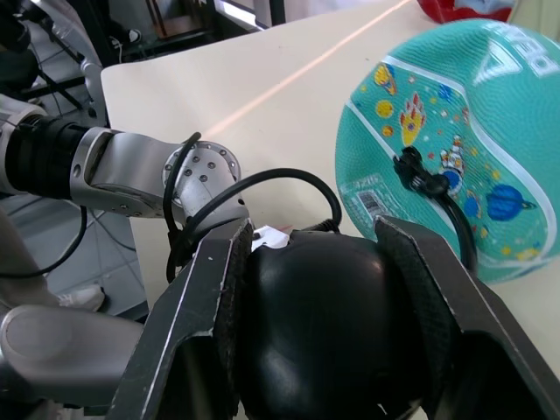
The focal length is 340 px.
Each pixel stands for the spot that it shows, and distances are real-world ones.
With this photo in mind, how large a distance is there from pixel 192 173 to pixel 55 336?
0.837ft

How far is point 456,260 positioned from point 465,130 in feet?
0.552

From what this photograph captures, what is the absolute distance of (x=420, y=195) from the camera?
223 mm

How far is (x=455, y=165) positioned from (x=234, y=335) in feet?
0.623

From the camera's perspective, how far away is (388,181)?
244 mm

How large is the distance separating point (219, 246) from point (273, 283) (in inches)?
0.57

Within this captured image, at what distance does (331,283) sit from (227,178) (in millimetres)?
191

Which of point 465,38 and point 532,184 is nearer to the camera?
point 532,184

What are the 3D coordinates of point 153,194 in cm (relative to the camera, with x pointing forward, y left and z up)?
(25.5, 9.6, 0.9)

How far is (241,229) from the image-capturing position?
86mm

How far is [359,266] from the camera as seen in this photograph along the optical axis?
0.250ft

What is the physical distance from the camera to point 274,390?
64 mm

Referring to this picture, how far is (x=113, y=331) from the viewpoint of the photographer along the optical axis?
40.0 centimetres

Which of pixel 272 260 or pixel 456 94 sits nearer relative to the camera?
pixel 272 260

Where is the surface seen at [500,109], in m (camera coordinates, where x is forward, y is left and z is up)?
(0.187, -0.120, 0.053)

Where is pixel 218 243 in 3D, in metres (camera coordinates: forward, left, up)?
(0.077, 0.014, -0.008)

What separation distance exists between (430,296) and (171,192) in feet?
0.693

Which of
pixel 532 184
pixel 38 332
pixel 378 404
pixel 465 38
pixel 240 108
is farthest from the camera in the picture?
pixel 240 108

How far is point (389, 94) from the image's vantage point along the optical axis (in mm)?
254

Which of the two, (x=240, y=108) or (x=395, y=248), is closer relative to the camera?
(x=395, y=248)

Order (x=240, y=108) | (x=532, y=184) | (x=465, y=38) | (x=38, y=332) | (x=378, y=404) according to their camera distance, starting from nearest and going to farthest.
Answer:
(x=378, y=404) → (x=532, y=184) → (x=465, y=38) → (x=38, y=332) → (x=240, y=108)

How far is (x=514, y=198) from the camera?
7.00 inches

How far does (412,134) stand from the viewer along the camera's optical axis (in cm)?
24.4
